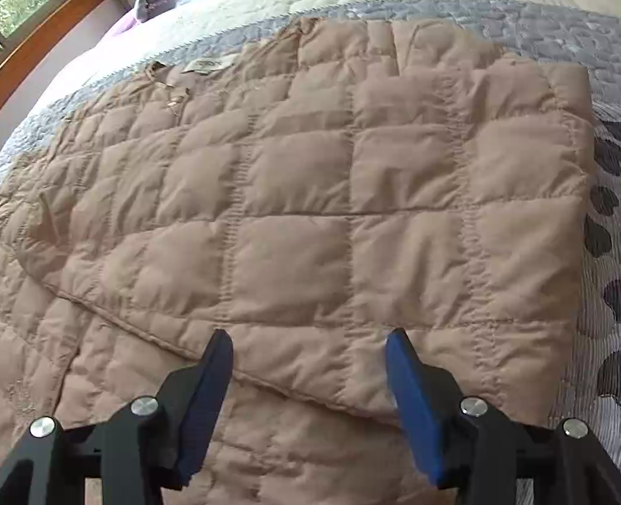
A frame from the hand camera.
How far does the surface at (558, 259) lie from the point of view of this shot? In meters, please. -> I'd say 0.113 meters.
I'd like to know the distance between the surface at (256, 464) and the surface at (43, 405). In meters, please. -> 0.159 meters or so.
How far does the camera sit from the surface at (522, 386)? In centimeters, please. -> Roughly 10.1 centimeters.
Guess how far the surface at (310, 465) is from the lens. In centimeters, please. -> About 12.0 centimeters from the camera.
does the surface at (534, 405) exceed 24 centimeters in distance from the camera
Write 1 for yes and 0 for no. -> 0
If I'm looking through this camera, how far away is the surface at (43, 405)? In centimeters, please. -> Roughly 17.2 centimeters.
